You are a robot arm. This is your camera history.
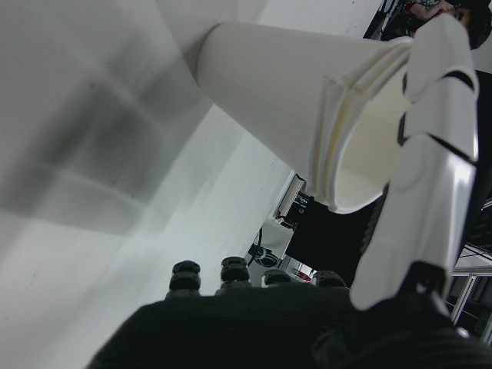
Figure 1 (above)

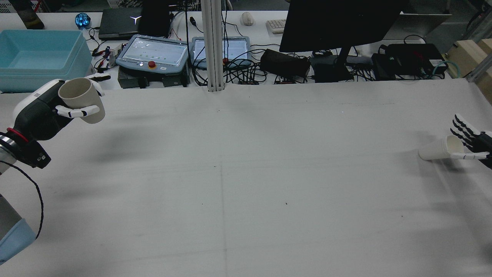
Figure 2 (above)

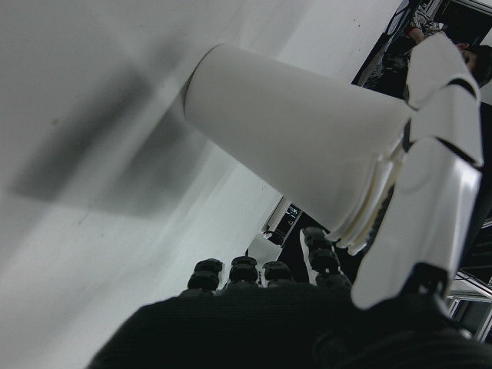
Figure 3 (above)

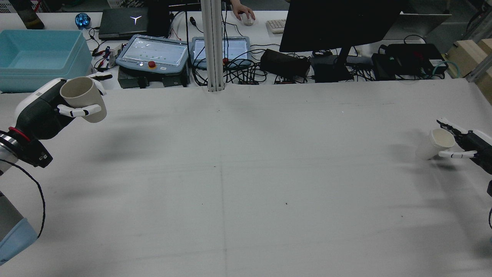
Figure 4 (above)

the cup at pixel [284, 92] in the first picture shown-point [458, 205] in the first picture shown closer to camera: Point [458, 205] in the first picture shown.
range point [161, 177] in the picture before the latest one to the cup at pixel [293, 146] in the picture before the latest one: 10.1 cm.
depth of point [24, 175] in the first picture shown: 14.2 cm.
